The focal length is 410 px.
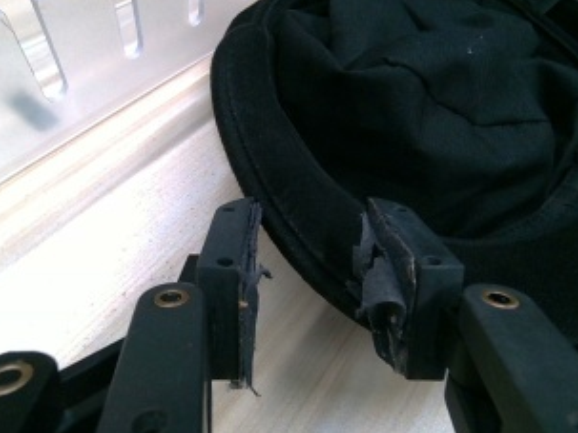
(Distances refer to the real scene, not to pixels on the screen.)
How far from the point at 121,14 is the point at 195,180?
7.1cm

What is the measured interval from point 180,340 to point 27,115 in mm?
129

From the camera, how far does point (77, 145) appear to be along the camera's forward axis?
176 mm

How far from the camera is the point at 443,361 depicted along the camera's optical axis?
0.08 meters

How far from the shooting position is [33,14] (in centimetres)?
12.7

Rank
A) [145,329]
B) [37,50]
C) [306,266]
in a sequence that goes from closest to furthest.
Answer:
1. [145,329]
2. [306,266]
3. [37,50]

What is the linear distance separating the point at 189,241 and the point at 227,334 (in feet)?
0.30

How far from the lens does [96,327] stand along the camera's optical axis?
140 millimetres

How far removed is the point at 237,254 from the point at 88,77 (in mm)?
123

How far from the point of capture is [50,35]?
135mm

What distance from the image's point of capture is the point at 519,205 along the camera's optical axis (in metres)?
0.17

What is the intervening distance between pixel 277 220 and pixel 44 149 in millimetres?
111

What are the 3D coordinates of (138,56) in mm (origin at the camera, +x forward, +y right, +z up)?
(175, -65, 69)

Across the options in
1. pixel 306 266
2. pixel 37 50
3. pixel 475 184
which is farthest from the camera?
pixel 475 184

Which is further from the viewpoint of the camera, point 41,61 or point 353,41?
point 353,41

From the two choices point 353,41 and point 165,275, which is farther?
point 353,41

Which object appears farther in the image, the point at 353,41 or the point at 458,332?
the point at 353,41

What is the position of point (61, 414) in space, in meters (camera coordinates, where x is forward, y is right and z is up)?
(0.060, -0.034, -0.029)

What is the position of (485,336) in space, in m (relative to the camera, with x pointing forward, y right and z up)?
(0.063, 0.029, -0.018)

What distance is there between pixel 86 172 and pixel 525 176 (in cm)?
18.0

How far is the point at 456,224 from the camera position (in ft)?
0.54

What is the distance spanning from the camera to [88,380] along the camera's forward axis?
0.211ft

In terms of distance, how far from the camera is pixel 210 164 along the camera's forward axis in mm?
187
